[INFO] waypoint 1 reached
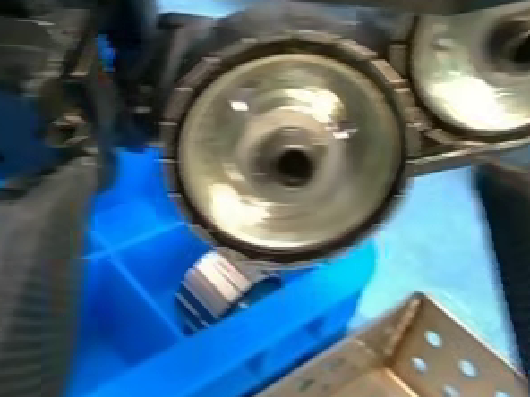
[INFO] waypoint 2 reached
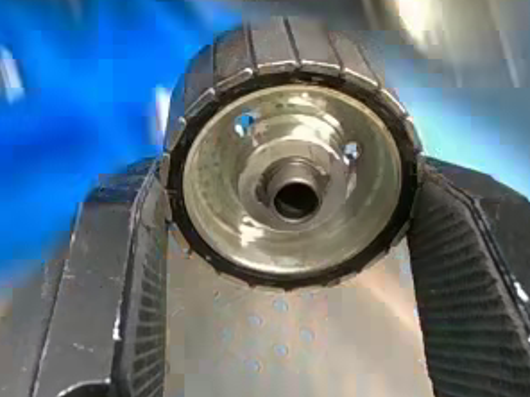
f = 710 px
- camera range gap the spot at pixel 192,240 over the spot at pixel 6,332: 3.0 centimeters
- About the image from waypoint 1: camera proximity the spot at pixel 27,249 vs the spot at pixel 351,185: the spot at pixel 27,249
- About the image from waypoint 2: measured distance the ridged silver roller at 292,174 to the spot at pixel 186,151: 1.4 centimeters
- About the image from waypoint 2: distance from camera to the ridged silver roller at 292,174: 9.1 centimeters
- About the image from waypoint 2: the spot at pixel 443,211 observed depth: 8.4 centimeters
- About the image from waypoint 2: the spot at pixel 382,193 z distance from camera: 9.4 centimeters
